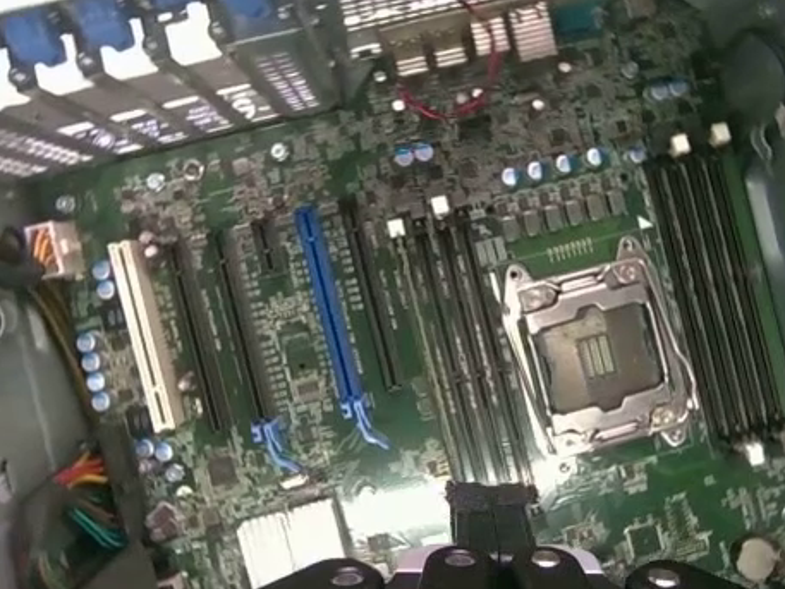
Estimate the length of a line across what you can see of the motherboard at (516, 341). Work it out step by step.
Real size ≈ 30.8 cm
Opposite edges: (133, 441), (765, 277)
Size in the image = √((765 − 133)² + (441 − 277)²) = 653 px
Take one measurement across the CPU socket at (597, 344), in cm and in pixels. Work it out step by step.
Real size ≈ 8.4 cm
Opposite edges: (575, 271), (626, 440)
Size in the image = √((626 − 575)² + (440 − 271)²) = 177 px
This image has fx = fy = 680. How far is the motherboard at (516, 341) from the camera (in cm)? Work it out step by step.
Depth = focal length × real size ÷ size in the image = 680 × 30.8 ÷ 653 = 32.1 cm
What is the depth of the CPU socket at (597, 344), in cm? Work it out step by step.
Depth = focal length × real size ÷ size in the image = 680 × 8.4 ÷ 177 = 32.3 cm
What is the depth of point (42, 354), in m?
0.29
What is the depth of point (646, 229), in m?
0.33
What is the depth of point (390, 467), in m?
0.32
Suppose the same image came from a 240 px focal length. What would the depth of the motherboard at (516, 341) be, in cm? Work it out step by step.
Depth = focal length × real size ÷ size in the image = 240 × 30.8 ÷ 653 = 11.3 cm
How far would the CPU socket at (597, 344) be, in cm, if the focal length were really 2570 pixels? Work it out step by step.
Depth = focal length × real size ÷ size in the image = 2570 × 8.4 ÷ 177 = 122.0 cm
